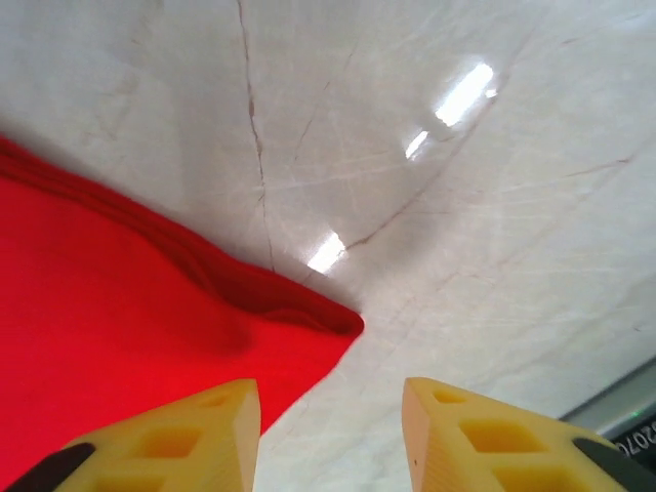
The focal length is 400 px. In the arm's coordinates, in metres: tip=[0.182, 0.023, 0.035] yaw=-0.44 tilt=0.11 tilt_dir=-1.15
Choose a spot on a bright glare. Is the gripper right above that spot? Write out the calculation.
Bright glare: pixel (458, 101)
Spot straight below the gripper: (323, 347)
Error right in the image ≈ 0.030 m
Error up in the image ≈ 0.060 m
Image right, in the arm's axes = (cos(yaw), sin(yaw)) = (cos(-0.44), sin(-0.44)) = (0.905, -0.426)
Image up, in the arm's axes = (-sin(yaw), cos(yaw)) = (0.426, 0.905)
Move = error right * image right + error up * image up = 0.030 * (0.905, -0.426) + 0.060 * (0.426, 0.905) = (0.053, 0.042) m
Goal = tip + move = (0.182, 0.023) + (0.053, 0.042) = (0.235, 0.065) m
Distance to move = sqrt(0.053^2 + 0.042^2) = 0.068 m
Lined up (within 0.02 m)? 0.068 >= 0.02, so no
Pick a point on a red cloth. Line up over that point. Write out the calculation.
Red cloth: pixel (128, 317)
Spot straight below the gripper: (323, 347)
Error right in the image ≈ -0.048 m
Error up in the image ≈ 0.014 m
Image right, in the arm's axes = (cos(yaw), sin(yaw)) = (cos(-0.44), sin(-0.44)) = (0.905, -0.426)
Image up, in the arm's axes = (-sin(yaw), cos(yaw)) = (0.426, 0.905)
Move = error right * image right + error up * image up = -0.048 * (0.905, -0.426) + 0.014 * (0.426, 0.905) = (-0.037, 0.033) m
Goal = tip + move = (0.182, 0.023) + (-0.037, 0.033) = (0.145, 0.056) m
Distance to move = sqrt((-0.037)^2 + 0.033^2) = 0.050 m
Lined up already (within 0.02 m)? 0.050 >= 0.02, so no
